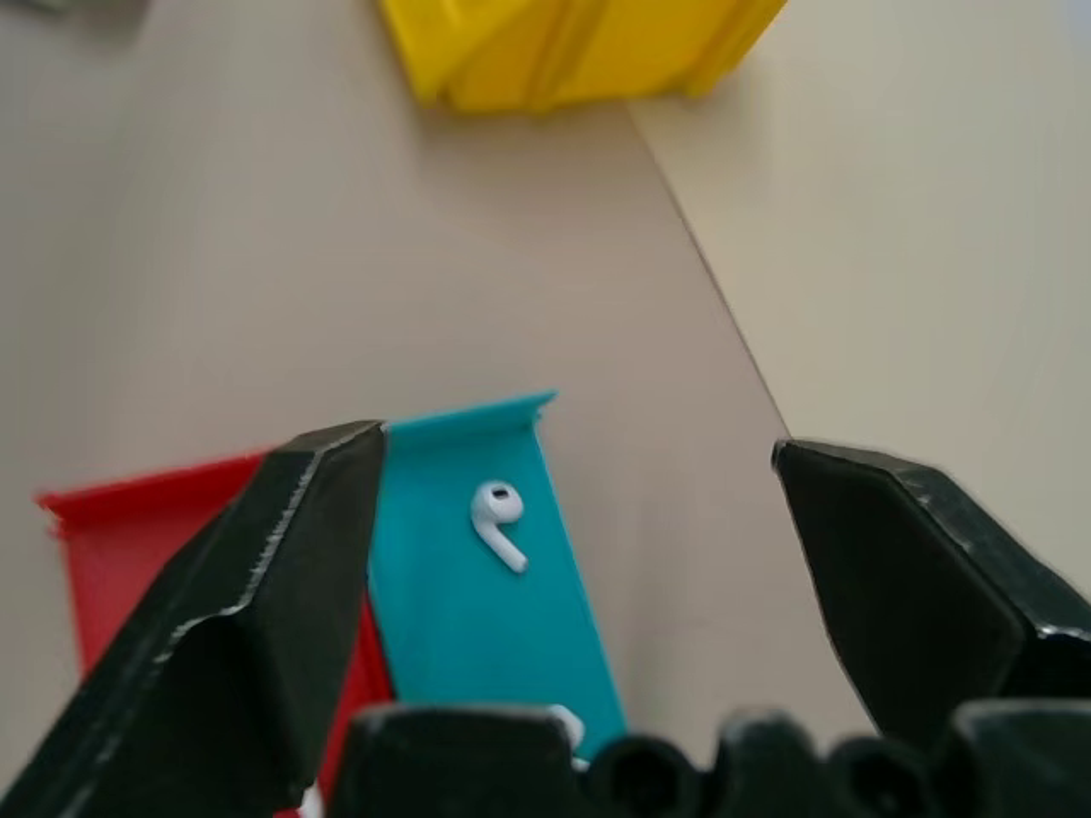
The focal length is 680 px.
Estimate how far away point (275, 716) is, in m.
0.063
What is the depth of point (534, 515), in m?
0.210
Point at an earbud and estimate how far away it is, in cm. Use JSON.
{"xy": [498, 503], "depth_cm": 20.4}
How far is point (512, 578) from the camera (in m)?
0.202
